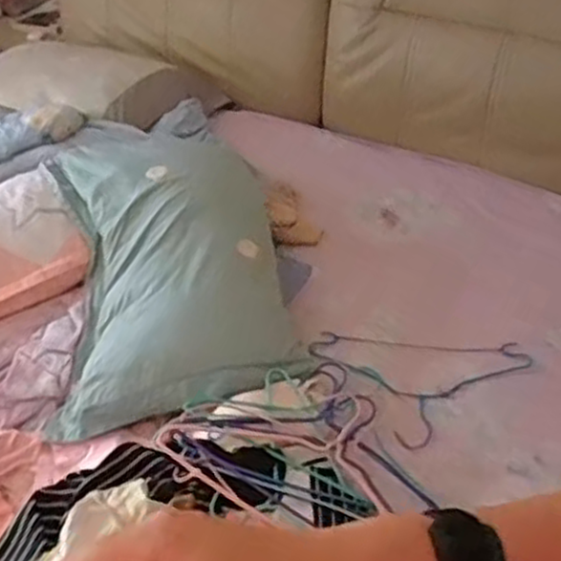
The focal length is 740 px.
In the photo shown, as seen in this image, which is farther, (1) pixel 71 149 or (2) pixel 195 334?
(1) pixel 71 149

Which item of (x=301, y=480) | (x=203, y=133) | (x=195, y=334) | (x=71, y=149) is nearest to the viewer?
(x=301, y=480)

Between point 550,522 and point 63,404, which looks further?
point 63,404

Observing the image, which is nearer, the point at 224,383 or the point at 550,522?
the point at 550,522

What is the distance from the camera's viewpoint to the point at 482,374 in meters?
1.26

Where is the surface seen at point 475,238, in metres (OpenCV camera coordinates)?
(0.403, -0.086, 1.498)

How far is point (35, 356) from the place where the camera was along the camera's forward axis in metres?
1.30

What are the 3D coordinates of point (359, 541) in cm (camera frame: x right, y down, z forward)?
(3.7, 11.7, 34.9)

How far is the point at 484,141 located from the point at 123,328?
3.018 ft

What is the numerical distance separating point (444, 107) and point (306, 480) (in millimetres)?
960

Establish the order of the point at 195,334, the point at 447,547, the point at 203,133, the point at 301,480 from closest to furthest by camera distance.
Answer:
the point at 447,547 < the point at 301,480 < the point at 195,334 < the point at 203,133

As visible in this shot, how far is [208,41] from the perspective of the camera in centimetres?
193.3

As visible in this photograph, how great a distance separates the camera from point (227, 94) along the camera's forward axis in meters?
1.96

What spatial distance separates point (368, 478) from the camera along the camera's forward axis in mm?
1101

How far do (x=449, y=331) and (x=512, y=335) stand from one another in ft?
0.36

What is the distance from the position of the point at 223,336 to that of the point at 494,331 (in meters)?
0.48

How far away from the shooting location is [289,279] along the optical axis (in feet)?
4.73

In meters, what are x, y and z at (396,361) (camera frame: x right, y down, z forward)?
(0.201, 0.139, 1.290)

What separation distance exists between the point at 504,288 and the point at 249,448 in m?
0.58

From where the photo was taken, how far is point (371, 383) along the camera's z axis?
1.25 meters

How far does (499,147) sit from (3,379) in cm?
112.6

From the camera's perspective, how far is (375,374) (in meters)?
1.27

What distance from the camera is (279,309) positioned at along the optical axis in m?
1.35
